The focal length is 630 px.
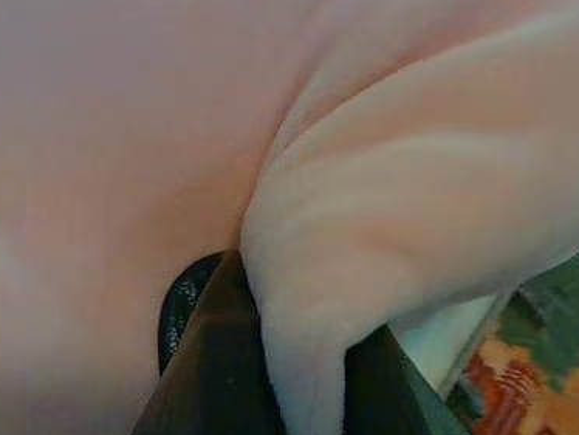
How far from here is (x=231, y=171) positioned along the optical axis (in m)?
0.094

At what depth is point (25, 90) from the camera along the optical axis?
0.281 ft

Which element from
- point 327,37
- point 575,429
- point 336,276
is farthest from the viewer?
point 575,429

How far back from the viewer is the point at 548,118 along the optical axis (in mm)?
84

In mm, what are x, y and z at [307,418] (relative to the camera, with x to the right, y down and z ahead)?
(2, 20, 61)

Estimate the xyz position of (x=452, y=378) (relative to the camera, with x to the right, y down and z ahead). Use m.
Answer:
(0.040, 0.040, 0.160)

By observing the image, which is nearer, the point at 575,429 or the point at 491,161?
the point at 491,161

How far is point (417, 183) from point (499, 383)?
0.357ft

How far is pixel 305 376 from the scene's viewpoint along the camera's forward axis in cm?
6.2

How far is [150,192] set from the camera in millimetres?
92

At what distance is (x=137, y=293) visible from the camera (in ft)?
0.294

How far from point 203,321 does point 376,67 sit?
0.146 feet

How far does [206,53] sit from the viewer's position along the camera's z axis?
9.3cm

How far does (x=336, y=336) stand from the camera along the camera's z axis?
63mm

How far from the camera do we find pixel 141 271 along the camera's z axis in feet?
0.297

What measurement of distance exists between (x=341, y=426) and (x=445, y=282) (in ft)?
0.071

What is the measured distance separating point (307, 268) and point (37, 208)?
0.139ft

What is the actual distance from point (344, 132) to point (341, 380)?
0.105 feet

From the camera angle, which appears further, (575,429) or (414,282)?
(575,429)

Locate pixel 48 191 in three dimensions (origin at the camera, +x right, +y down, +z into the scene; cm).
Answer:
(-3.4, -0.4, 8.7)

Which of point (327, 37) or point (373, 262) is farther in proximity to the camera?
point (327, 37)

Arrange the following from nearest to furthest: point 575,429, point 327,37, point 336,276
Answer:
1. point 336,276
2. point 327,37
3. point 575,429

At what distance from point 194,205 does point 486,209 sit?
0.041 m
